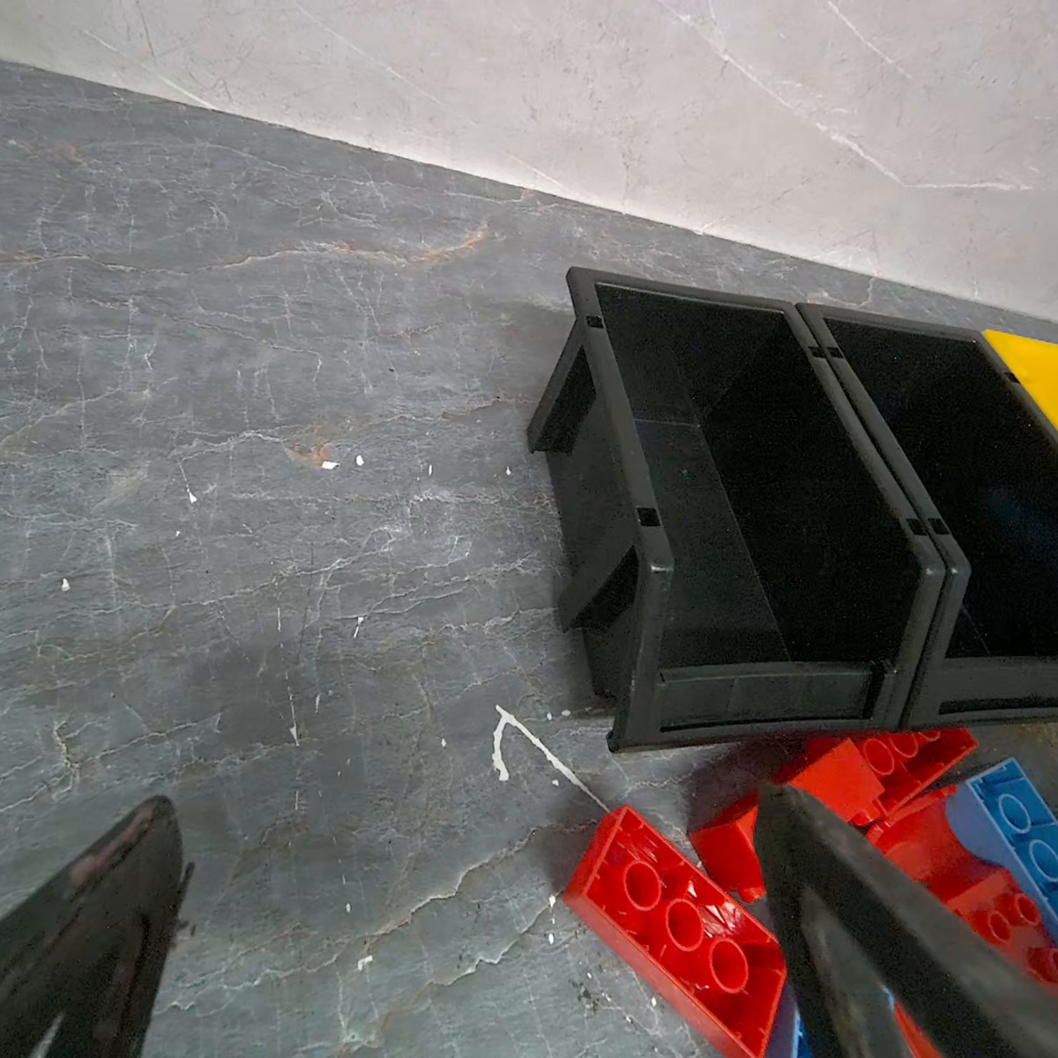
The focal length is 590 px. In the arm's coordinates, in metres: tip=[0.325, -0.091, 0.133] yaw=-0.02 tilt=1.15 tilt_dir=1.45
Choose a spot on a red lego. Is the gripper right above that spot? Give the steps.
Red lego: at (640, 894)
Going straight down, the gripper lands at: (388, 928)
Gap right in the image: about 0.080 m
Gap up in the image: about 0.009 m
Image right, in the arm's axes = (cos(yaw), sin(yaw)) = (cos(-0.02), sin(-0.02)) = (1.000, -0.020)
Image up, in the arm's axes = (-sin(yaw), cos(yaw)) = (0.020, 1.000)
Move = gap right * image right + gap up * image up = 0.080 * (1.000, -0.020) + 0.009 * (0.020, 1.000) = (0.080, 0.007) m
New position = tip + move = (0.325, -0.091) + (0.080, 0.007) = (0.405, -0.084) m
Distance to move = sqrt(0.080^2 + 0.007^2) = 0.080 m
Lined up (within 0.02 m)? 0.080 >= 0.02, so no
